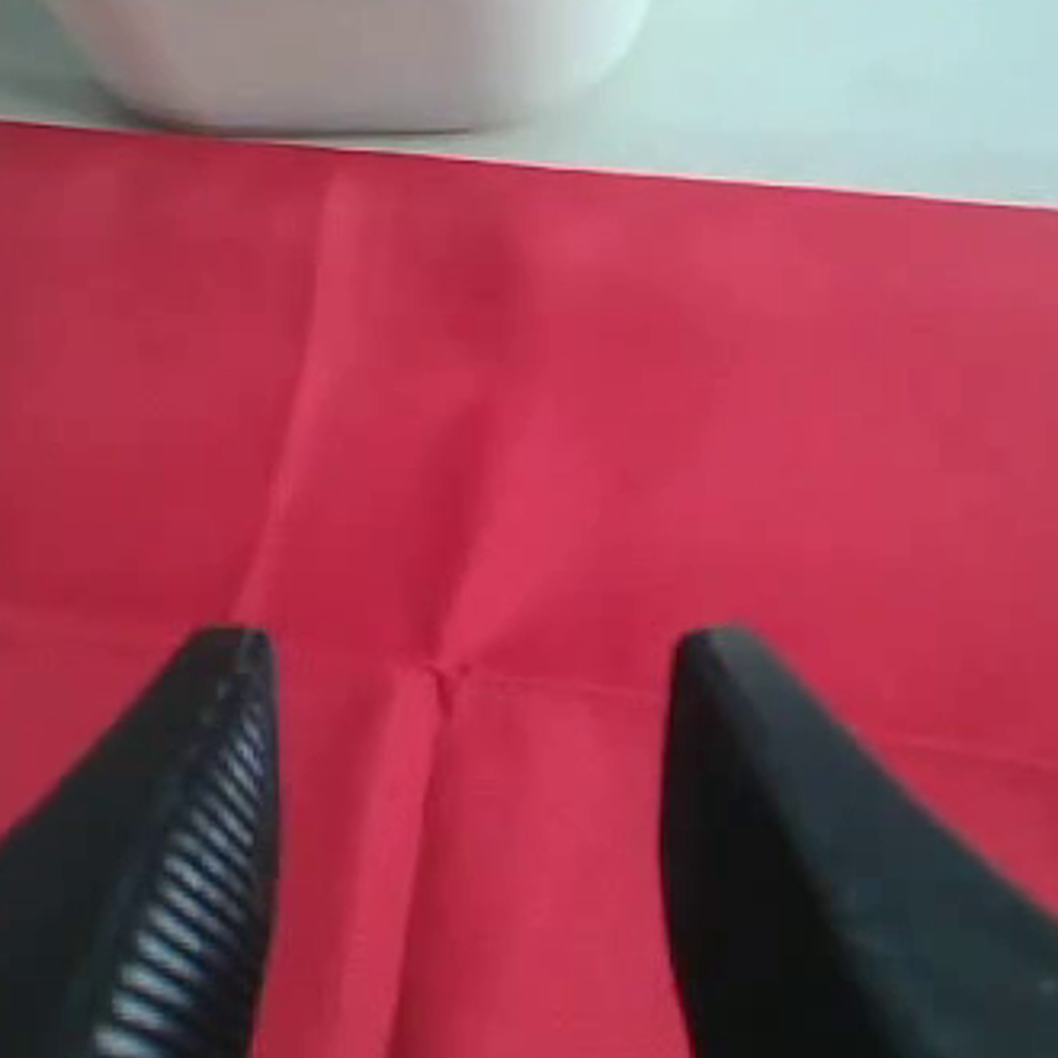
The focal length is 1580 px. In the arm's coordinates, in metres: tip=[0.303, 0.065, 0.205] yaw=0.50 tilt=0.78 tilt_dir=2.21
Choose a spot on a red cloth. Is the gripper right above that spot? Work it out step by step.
Red cloth: at (472, 395)
Spot straight below the gripper: (591, 913)
Gap right in the picture ≈ -0.026 m
Gap up in the picture ≈ 0.115 m
Picture right, in the arm's axes = (cos(yaw), sin(yaw)) = (cos(0.50), sin(0.50)) = (0.878, 0.479)
Picture up, in the arm's axes = (-sin(yaw), cos(yaw)) = (-0.479, 0.878)
Move = gap right × picture right + gap up × picture up = -0.026 × (0.878, 0.479) + 0.115 × (-0.479, 0.878) = (-0.078, 0.089) m
Goal = tip + move = (0.303, 0.065) + (-0.078, 0.089) = (0.225, 0.154) m
Length of the move = √((-0.078)² + 0.089²) = 0.118 m
Lined up (within 0.02 m)? 0.118 ≥ 0.02, so no
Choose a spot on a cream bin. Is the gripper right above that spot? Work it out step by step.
Cream bin: at (360, 11)
Spot straight below the gripper: (591, 913)
Gap right in the picture ≈ -0.048 m
Gap up in the picture ≈ 0.190 m
Picture right, in the arm's axes = (cos(yaw), sin(yaw)) = (cos(0.50), sin(0.50)) = (0.878, 0.479)
Picture up, in the arm's axes = (-sin(yaw), cos(yaw)) = (-0.479, 0.878)
Move = gap right × picture right + gap up × picture up = -0.048 × (0.878, 0.479) + 0.190 × (-0.479, 0.878) = (-0.133, 0.144) m
Goal = tip + move = (0.303, 0.065) + (-0.133, 0.144) = (0.170, 0.209) m
Length of the move = √((-0.133)² + 0.144²) = 0.196 m
Lined up (within 0.02 m)? 0.196 ≥ 0.02, so no
